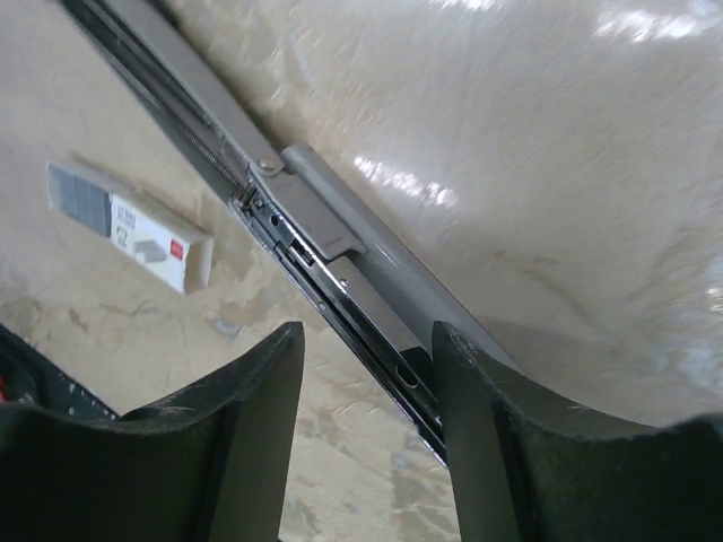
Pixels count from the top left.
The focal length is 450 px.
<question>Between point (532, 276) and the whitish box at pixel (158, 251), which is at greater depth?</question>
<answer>whitish box at pixel (158, 251)</answer>
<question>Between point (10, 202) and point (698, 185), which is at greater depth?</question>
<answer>point (10, 202)</answer>
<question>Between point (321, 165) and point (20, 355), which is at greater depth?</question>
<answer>point (20, 355)</answer>
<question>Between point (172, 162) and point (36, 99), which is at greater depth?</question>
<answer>point (36, 99)</answer>
